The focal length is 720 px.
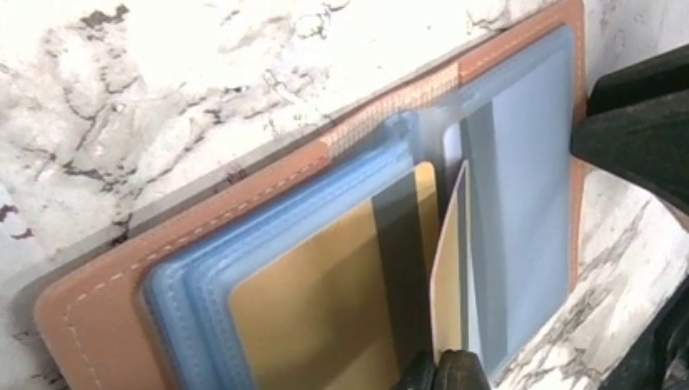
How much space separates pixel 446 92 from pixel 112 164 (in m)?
0.08

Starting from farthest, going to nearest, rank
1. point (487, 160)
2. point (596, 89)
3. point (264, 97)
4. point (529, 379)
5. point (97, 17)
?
point (529, 379), point (596, 89), point (487, 160), point (264, 97), point (97, 17)

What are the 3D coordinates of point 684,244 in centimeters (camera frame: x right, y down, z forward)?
(17.2, 2.4, 34.4)

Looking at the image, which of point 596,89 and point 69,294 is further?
point 596,89

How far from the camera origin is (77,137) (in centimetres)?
11.6

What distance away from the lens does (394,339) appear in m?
0.17

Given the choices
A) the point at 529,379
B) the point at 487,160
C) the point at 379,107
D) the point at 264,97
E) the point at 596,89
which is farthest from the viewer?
the point at 529,379

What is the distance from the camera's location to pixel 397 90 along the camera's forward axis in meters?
0.16

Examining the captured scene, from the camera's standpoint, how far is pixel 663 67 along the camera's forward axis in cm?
20.0

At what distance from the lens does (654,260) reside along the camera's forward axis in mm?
317

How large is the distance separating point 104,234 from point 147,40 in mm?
31

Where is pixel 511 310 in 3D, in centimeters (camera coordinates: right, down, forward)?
(4.9, 3.4, 20.8)

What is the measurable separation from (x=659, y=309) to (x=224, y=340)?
0.28 metres

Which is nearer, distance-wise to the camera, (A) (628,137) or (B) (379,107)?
(B) (379,107)

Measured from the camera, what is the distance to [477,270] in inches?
7.41

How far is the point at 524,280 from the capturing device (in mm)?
209

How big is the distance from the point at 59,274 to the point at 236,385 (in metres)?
0.04

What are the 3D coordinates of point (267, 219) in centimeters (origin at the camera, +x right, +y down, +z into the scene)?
(-1.3, 0.5, 13.5)

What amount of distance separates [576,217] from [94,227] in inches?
6.10

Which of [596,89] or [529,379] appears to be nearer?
[596,89]

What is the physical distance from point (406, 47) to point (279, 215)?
0.05 meters

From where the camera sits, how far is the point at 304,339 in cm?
14.7

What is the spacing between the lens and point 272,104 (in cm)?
13.9
